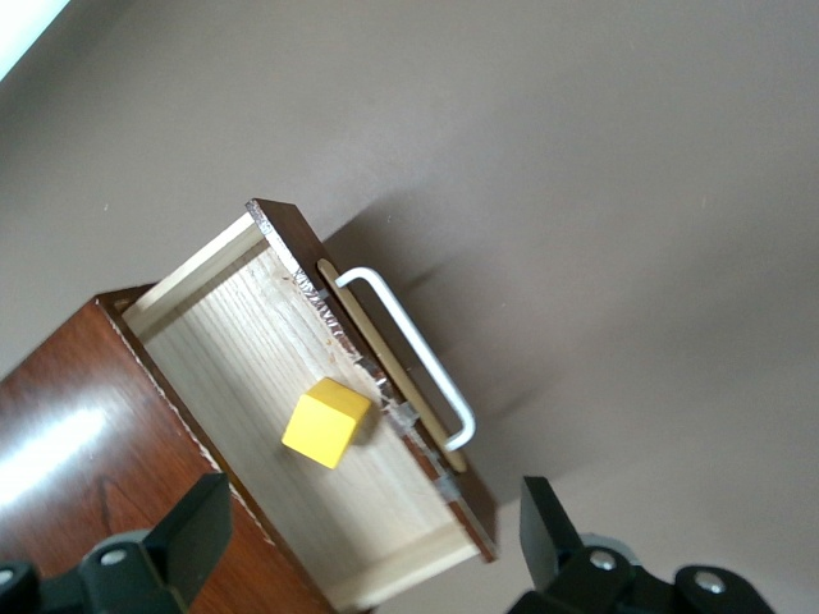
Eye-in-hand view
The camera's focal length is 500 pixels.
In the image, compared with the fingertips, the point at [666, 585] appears lower.
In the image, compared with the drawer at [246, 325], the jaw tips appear lower.
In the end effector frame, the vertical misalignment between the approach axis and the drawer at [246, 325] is 11 mm up.
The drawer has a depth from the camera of 451 mm.
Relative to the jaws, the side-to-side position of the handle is 50 mm to the right.
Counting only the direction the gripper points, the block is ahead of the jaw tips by 230 mm.
